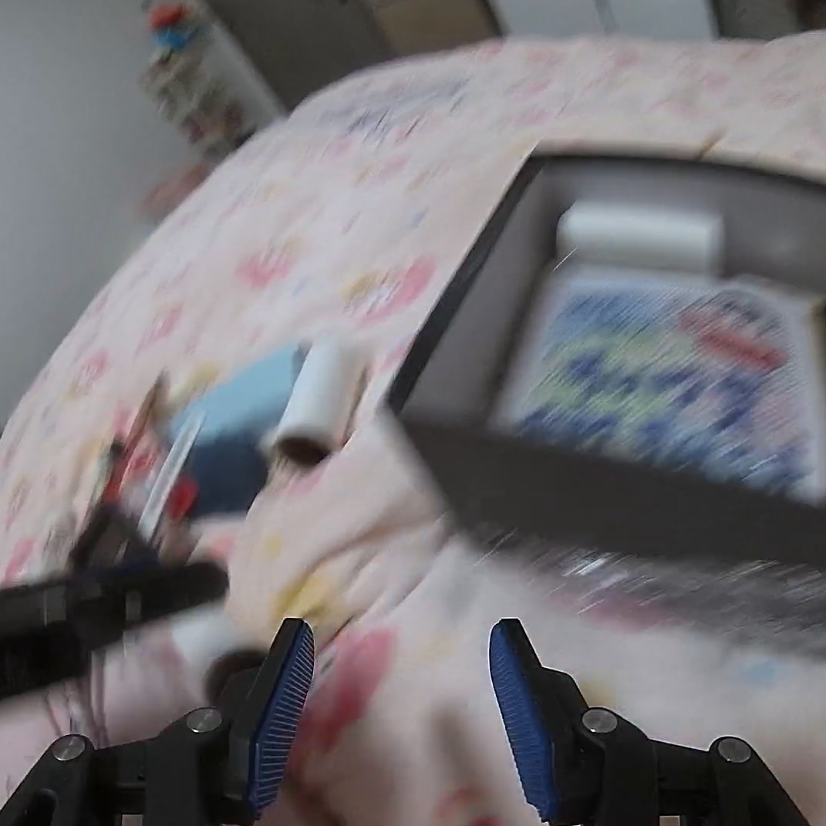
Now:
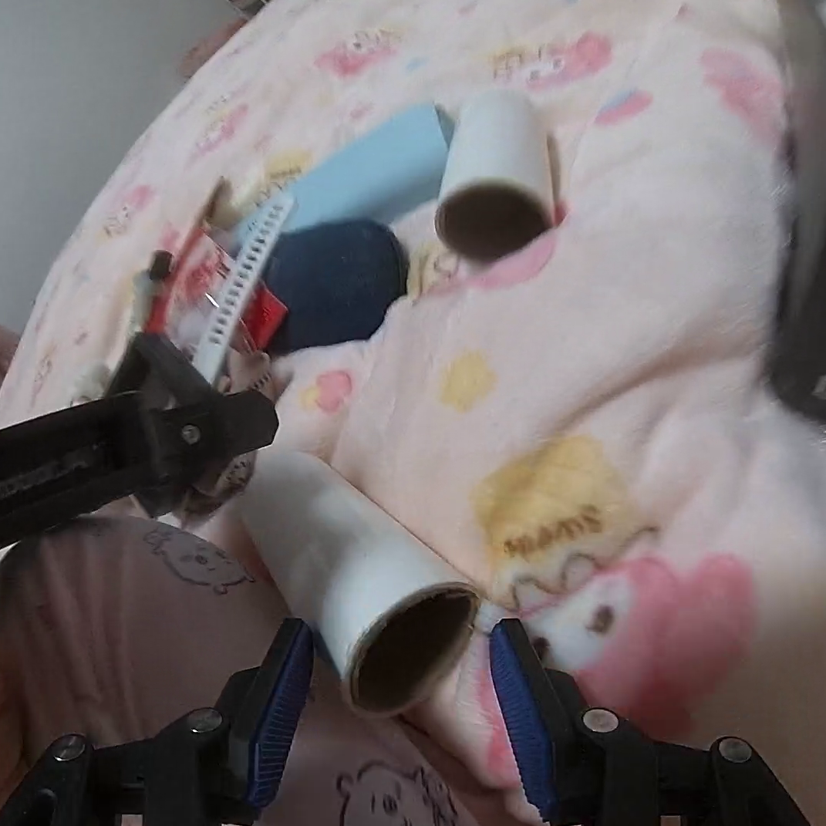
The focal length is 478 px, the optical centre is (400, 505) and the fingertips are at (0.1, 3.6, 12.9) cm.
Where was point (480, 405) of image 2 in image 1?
[277, 558]
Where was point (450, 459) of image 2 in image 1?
[263, 588]
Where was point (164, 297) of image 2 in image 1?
[118, 473]
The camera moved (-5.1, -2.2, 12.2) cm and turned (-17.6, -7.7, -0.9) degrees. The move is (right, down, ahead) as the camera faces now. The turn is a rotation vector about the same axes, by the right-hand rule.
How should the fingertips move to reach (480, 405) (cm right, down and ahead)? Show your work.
Match in image 1: (277, 558)
Lens distortion: small
Corrected for the turn = (277, 558) rotated by (17.6, 7.7, 0.9) degrees = (343, 409)
Shift in x = 343 − 480 = -137 px
Pixels from centre = 343 − 400 = -57 px
Depth = (focal length × move right − pixels from centre × move ahead) / shift = (478 × (-5.1) − (-57) × 12.2) / (-137) = (-2437.8 − (-695.4)) / (-137) = -1742.4 / (-137) = 12.7 cm
Right of the camera = (x − centre x) × depth / focal length = (480 − 400) × 12.7 / 478 = 2.1 cm
Down from the camera = (y − centre y) × depth / focal length = (405 − 505) × 12.7 / 478 = -2.7 cm
From the fingertips = (right, down, depth) − fingertips = (2.1, -2.7, 12.7) − (0.1, 3.6, 12.9) = (2.0, -6.3, -0.2) cm
Between the fingers? no
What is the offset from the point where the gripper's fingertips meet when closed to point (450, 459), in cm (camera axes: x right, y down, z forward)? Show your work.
Match in image 1: (263, 588)
Lens distortion: small
Corrected for the turn = (263, 588) rotated by (17.6, 7.7, 0.9) degrees = (331, 438)
Shift in x = 331 − 450 = -119 px
Pixels from centre = 331 − 400 = -69 px
Depth = (focal length × move right − pixels from centre × move ahead) / shift = (478 × (-5.1) − (-69) × 12.2) / (-119) = (-2437.8 − (-841.8)) / (-119) = -1596 / (-119) = 13.4 cm
Right of the camera = (x − centre x) × depth / focal length = (450 − 400) × 13.4 / 478 = 1.4 cm
Down from the camera = (y − centre y) × depth / focal length = (459 − 505) × 13.4 / 478 = -1.3 cm
From the fingertips = (right, down, depth) − fingertips = (1.4, -1.3, 13.4) − (0.1, 3.6, 12.9) = (1.3, -4.9, 0.5) cm
Between the fingers? no
